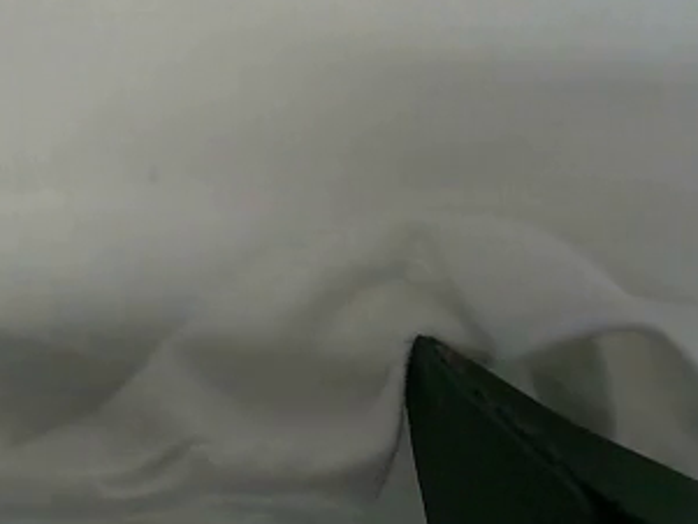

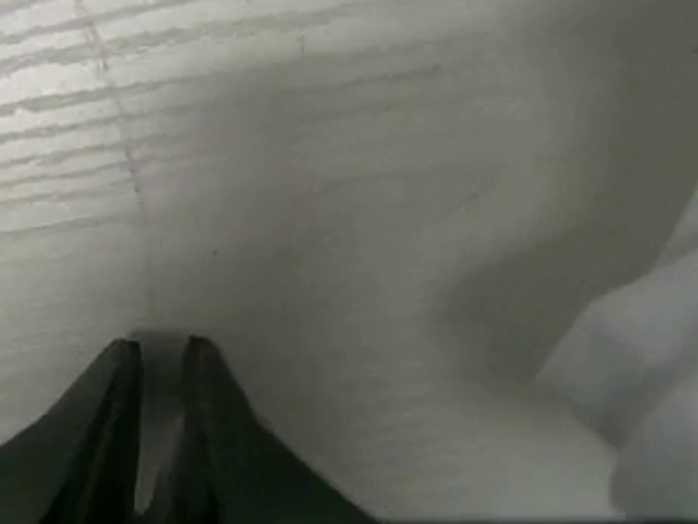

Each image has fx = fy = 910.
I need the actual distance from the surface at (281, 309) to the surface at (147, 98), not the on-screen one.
0.040 m
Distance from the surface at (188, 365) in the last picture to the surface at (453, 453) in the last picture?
0.048 m
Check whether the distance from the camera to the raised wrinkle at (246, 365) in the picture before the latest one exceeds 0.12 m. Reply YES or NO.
YES
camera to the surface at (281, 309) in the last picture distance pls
0.148 m
